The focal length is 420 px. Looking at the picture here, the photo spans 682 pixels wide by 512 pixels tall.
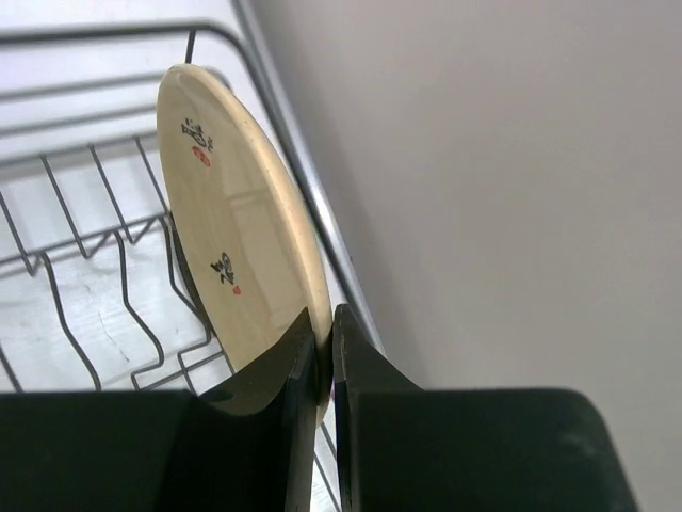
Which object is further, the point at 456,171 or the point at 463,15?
the point at 456,171

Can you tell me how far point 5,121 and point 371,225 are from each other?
0.959 ft

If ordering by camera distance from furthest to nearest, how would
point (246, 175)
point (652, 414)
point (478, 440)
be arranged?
point (652, 414) > point (246, 175) > point (478, 440)

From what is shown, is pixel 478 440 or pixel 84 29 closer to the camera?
pixel 478 440

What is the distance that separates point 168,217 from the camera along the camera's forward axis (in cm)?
32.1

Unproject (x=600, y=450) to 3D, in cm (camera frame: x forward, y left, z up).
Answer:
(3.0, -1.9, -1.4)

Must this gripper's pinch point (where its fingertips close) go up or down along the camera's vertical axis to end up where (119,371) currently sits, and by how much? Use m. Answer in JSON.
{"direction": "down", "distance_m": 0.059}

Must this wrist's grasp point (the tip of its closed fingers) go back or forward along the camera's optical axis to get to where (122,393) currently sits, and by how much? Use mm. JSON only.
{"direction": "back", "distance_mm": 115}

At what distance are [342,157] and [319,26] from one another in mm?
117

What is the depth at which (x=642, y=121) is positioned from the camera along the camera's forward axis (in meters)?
0.200

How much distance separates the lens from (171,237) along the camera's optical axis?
0.323 metres

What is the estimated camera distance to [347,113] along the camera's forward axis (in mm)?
385

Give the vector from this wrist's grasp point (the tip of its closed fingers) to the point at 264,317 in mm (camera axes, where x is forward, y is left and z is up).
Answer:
(52, 32, -9)

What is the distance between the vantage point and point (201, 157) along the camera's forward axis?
189mm

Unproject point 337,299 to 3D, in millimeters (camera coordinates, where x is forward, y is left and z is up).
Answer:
(401, 6, -38)

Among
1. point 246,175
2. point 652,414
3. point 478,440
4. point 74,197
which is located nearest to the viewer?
point 478,440

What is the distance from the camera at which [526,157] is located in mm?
254

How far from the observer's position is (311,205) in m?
0.409

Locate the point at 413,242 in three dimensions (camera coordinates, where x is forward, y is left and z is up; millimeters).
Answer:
(367, -61, 14)

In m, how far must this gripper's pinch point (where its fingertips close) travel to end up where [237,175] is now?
0.072

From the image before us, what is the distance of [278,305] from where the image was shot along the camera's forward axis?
188 mm

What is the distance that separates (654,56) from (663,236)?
0.278ft

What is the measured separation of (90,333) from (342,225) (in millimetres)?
243

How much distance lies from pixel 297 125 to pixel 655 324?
12.55 inches

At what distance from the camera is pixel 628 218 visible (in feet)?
0.716

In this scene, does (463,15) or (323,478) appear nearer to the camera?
(463,15)

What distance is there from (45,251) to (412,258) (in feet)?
0.913
